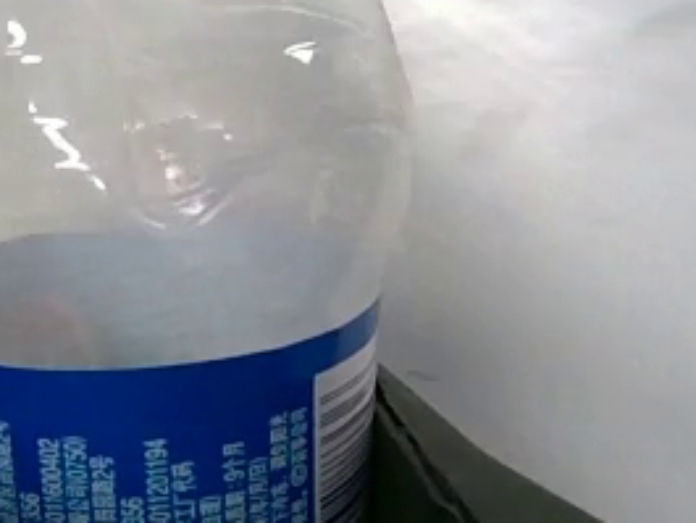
Between the spot at 353,350 and the spot at 639,250, how far is it? I need it in inches.
5.2
How far back from the lens is the spot at 639,250? I need it in inches.
8.7
What distance separates the spot at 353,350 from the camera? I need it in inches.
4.1
Please report the distance between the lens and the spot at 263,311. I need it in inches.
3.6
Between the spot at 631,498 and the spot at 303,487, what's the distance? I need it in inches.
5.7
Could you tell me how far apart the spot at 348,329 and the spot at 382,101 really are? I need it in inches.
0.9
Along the viewing direction, how far away is the spot at 303,487? I need it in inches.
4.0
Where along the depth axis is the spot at 382,101, counting from the camera? I need it in inches.
4.2
